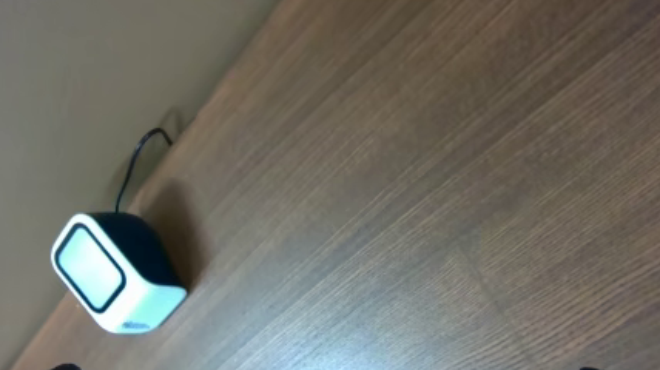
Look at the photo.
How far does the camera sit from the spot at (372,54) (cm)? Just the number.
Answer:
41.8
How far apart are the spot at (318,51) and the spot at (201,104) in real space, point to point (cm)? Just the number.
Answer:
16.4
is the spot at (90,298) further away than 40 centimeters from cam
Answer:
yes
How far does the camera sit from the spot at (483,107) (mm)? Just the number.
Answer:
362
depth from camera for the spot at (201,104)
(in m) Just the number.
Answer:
0.547
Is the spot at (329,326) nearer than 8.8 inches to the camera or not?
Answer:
no
